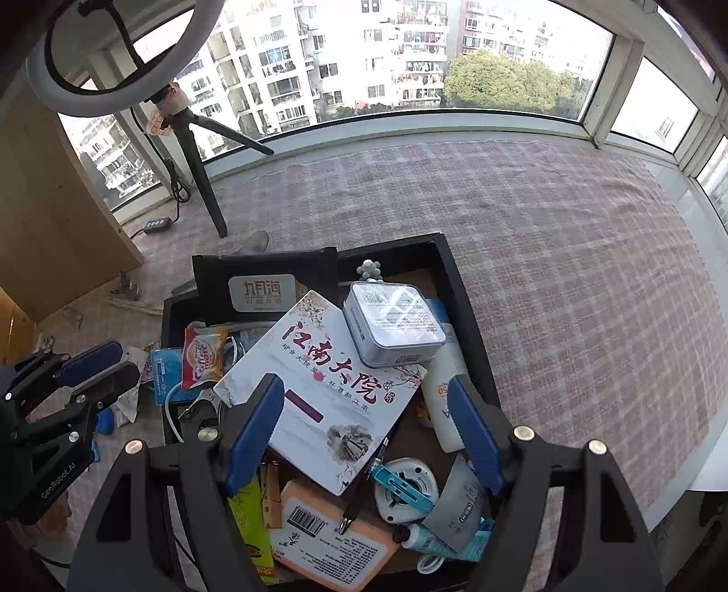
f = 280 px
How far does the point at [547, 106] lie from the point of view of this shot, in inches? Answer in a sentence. From where the picture was taken, the point at [547, 106] is about 15.0 inches away.
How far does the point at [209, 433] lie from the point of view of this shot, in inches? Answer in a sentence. From where the picture was taken, the point at [209, 433] is about 2.8 inches away.
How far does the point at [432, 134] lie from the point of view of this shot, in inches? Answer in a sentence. From where the picture was taken, the point at [432, 134] is about 15.9 inches away.
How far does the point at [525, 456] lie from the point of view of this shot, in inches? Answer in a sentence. From where the picture was taken, the point at [525, 456] is about 2.4 inches away.
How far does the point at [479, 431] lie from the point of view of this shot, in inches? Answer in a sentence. From where the picture was taken, the point at [479, 431] is about 3.1 inches away.
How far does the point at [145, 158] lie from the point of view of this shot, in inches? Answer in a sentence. From where the picture was taken, the point at [145, 158] is about 11.0 inches away.
